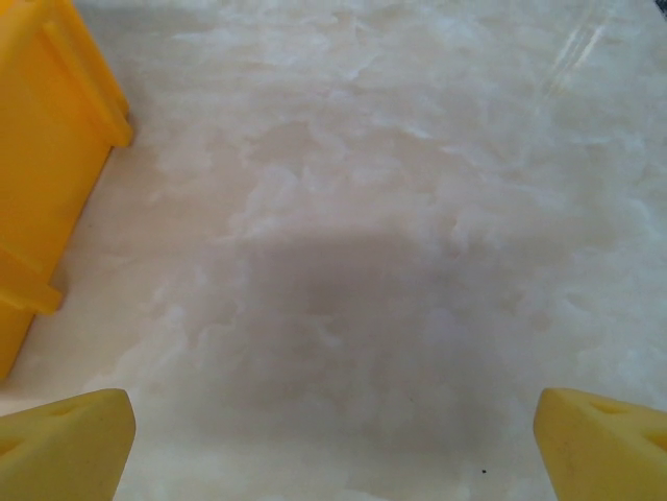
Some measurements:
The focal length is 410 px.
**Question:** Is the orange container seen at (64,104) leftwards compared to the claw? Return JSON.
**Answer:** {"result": true}

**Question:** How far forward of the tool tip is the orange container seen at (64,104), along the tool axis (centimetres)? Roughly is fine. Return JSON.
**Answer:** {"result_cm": 10}

